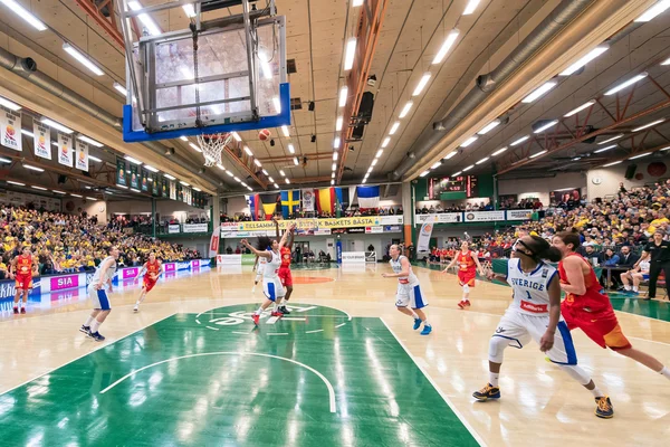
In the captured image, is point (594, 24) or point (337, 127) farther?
point (337, 127)

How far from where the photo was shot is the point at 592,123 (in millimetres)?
17406

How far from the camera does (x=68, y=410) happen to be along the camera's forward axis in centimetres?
343

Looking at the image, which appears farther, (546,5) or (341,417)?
(546,5)

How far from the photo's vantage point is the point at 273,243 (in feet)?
23.8

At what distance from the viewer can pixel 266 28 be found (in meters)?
4.96

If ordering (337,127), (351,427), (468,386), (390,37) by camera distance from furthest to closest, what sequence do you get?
1. (337,127)
2. (390,37)
3. (468,386)
4. (351,427)

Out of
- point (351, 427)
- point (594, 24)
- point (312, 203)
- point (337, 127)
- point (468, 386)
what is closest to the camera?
point (351, 427)

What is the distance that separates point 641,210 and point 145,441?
18.2 m

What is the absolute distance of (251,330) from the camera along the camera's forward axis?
21.8ft

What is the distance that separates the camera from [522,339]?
3.39 m

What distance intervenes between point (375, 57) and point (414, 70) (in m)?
1.82

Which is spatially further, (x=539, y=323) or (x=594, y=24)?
(x=594, y=24)

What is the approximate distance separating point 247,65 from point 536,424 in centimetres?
576

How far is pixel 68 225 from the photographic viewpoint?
840 inches

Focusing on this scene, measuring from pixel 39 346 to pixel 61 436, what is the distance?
388cm

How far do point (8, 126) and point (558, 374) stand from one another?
1545cm

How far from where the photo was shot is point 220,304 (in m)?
9.53

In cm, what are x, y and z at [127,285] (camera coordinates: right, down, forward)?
(-975, 292, 1484)

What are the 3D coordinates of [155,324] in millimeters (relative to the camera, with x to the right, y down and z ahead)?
(-4090, 2306, 7199)

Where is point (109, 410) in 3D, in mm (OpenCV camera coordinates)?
(-2445, 2032, 3428)

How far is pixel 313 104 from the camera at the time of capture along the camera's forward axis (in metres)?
13.2

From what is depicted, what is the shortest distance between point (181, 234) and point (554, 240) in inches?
1274
